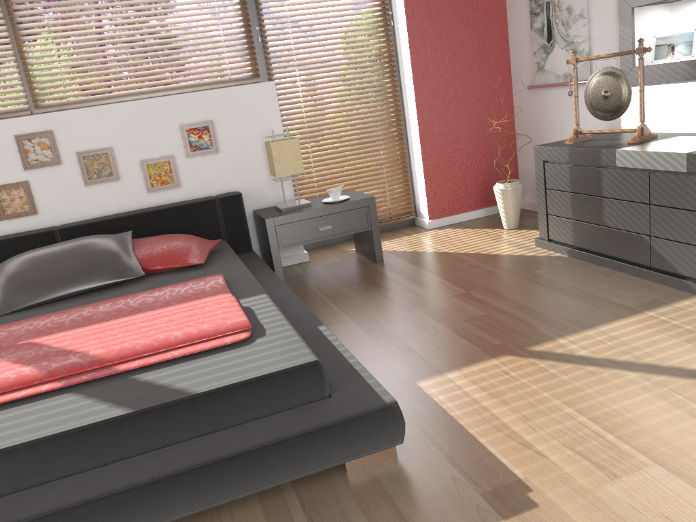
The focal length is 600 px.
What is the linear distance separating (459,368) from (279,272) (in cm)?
162

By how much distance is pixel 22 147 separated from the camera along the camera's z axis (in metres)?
3.43

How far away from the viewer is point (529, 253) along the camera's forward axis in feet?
11.7

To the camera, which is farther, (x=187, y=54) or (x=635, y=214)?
(x=187, y=54)

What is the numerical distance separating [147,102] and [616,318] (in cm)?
283

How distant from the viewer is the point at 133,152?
364 centimetres

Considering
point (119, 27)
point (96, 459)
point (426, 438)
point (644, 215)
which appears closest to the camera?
point (96, 459)

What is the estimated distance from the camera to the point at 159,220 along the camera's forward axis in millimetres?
3587

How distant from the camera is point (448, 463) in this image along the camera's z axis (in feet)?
5.66

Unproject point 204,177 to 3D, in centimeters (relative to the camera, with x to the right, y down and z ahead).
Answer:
(-91, -53, 380)

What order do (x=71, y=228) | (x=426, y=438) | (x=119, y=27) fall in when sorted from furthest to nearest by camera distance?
1. (x=119, y=27)
2. (x=71, y=228)
3. (x=426, y=438)

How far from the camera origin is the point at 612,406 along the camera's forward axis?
1.88 meters

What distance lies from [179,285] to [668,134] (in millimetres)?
2575

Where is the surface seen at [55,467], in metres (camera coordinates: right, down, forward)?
(-0.78, 0.55, 1.60)

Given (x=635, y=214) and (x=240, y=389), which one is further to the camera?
(x=635, y=214)

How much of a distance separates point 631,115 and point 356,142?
181cm

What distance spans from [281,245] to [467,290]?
3.81 feet

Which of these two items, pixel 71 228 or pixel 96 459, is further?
pixel 71 228

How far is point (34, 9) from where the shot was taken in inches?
142

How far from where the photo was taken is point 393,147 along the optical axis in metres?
4.46

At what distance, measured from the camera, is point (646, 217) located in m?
2.81

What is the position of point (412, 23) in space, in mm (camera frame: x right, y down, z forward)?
(446, -1632, 4141)

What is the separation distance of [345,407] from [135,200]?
8.13 ft
